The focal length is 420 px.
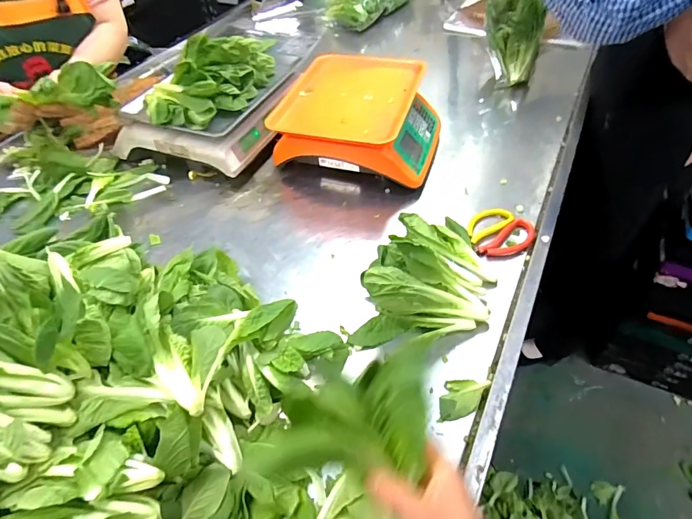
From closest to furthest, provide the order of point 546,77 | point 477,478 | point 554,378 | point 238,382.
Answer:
point 477,478 < point 238,382 < point 546,77 < point 554,378

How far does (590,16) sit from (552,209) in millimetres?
299

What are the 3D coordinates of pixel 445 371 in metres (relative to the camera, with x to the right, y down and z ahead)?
(0.132, 0.149, 0.557)

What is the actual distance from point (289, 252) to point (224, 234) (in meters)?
0.136

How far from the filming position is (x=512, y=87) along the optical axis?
1.026 m

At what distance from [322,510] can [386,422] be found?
161 mm

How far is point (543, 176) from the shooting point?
800 mm

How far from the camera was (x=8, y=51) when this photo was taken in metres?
0.814

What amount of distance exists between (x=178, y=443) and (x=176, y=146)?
1.855 feet

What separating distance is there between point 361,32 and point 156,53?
59.3 centimetres

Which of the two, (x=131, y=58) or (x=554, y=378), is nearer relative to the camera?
(x=131, y=58)

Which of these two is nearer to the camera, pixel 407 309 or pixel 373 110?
pixel 407 309

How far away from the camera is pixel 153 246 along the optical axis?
2.425ft

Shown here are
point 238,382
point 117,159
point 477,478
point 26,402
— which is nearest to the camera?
point 26,402

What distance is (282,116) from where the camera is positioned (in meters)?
0.770

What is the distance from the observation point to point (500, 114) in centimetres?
103.6

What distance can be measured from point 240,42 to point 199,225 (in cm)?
36.9

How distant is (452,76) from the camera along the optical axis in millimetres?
1596

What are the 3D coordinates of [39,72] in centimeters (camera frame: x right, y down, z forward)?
(-63.0, -38.5, 86.2)

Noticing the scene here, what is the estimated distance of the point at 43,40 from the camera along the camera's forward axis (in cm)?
84.1

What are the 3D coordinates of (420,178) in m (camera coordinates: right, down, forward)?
(0.140, -0.152, 0.787)

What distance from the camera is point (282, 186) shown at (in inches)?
32.57

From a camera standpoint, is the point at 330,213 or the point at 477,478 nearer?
the point at 477,478
